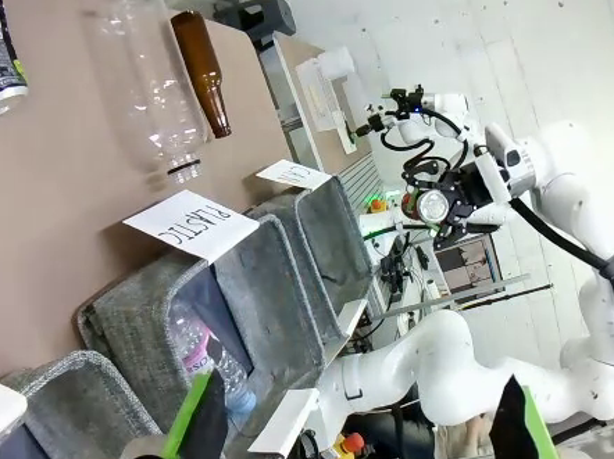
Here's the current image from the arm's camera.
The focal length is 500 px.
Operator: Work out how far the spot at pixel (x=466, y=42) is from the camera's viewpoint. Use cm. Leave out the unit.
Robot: 309.3
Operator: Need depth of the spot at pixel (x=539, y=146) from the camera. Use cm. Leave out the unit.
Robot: 73.8
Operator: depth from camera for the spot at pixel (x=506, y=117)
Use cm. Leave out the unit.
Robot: 316.2
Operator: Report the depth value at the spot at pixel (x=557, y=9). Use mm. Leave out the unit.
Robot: 2866
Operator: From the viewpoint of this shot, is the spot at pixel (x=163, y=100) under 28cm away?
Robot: No
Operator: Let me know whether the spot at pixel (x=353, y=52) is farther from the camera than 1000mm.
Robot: Yes
